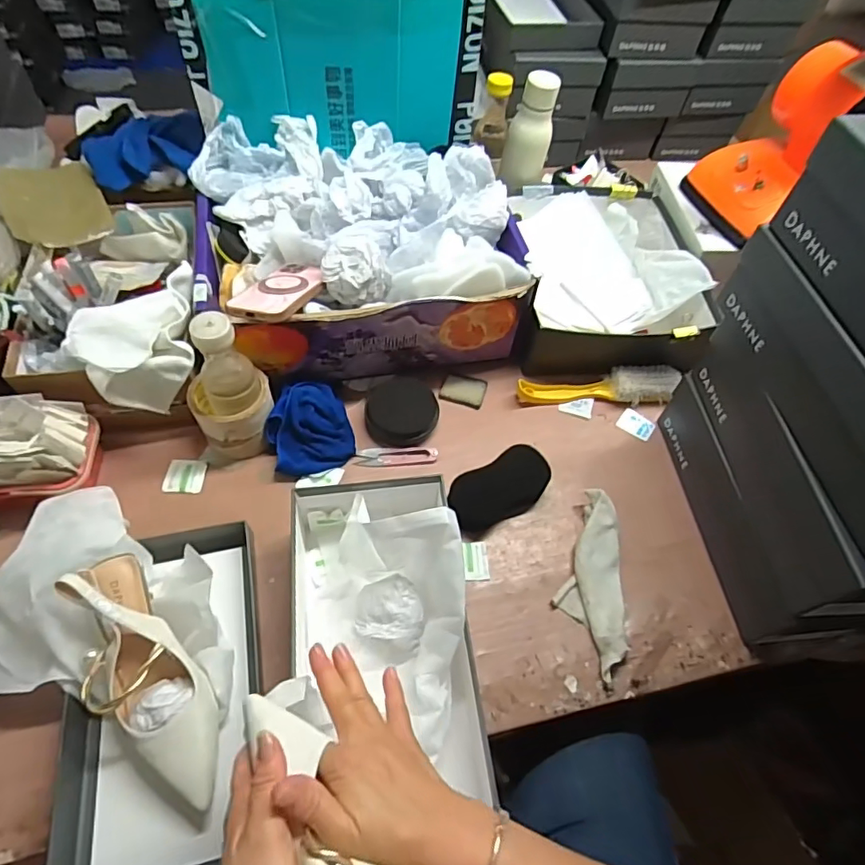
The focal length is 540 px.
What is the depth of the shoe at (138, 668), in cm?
47.2
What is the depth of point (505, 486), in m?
0.62
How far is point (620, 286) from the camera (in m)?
0.75
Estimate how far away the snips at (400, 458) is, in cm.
67.8
